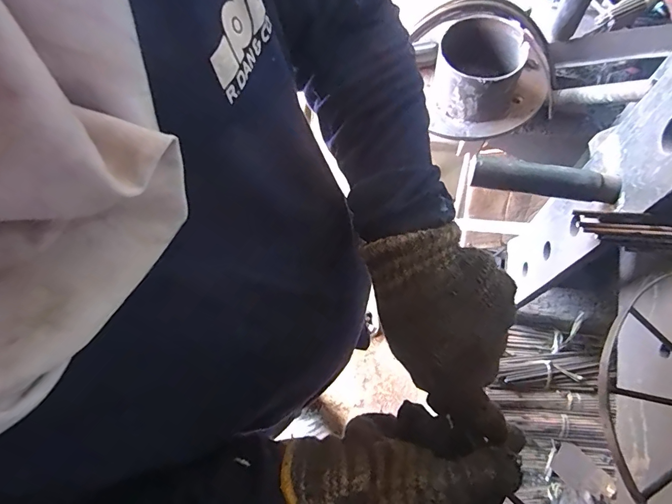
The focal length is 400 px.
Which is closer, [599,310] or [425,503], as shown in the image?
[425,503]

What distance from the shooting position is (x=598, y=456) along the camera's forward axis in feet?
2.473

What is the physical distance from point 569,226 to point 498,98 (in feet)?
0.651

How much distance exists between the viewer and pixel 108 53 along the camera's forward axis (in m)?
0.140

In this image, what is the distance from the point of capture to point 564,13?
0.577 metres

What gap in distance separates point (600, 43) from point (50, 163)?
2.473 ft

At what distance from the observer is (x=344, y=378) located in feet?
4.075

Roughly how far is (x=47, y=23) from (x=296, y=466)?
0.277 m

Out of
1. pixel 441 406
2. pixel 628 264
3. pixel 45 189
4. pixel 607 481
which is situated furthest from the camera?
pixel 607 481

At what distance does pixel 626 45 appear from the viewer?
572 mm

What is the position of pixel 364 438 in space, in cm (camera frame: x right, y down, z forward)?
(2.3, 14.0, 29.9)

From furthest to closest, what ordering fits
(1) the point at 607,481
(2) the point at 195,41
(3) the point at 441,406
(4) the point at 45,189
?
1. (1) the point at 607,481
2. (3) the point at 441,406
3. (2) the point at 195,41
4. (4) the point at 45,189

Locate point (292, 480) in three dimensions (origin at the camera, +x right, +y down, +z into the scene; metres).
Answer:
(-0.028, 0.158, 0.278)

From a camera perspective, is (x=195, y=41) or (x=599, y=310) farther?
(x=599, y=310)

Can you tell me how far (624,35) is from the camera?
1.888 ft

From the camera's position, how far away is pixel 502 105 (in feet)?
1.742

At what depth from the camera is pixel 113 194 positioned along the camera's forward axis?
0.136 m

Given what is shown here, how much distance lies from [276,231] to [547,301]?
757mm

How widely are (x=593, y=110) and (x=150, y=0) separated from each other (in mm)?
680

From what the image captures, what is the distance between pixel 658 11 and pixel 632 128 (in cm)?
42.5

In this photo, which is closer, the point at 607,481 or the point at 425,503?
the point at 425,503

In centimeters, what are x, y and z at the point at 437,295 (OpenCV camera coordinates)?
(7.1, 3.0, 27.0)

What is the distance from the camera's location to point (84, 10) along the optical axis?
13.2 cm
